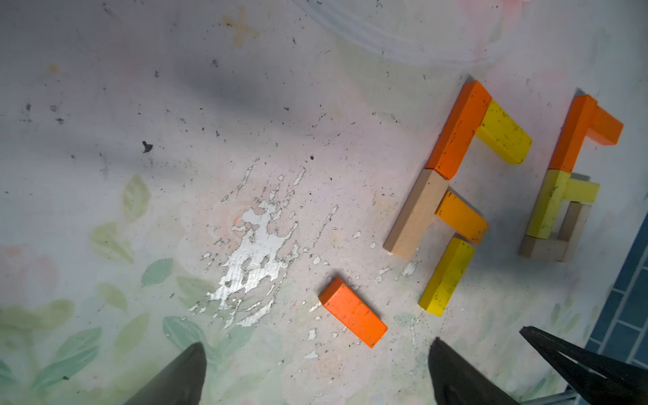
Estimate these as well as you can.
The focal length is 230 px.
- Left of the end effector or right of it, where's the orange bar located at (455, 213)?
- Right
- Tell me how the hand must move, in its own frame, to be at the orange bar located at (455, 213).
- Right 15.3 cm / down 2.3 cm / forward 16.2 cm
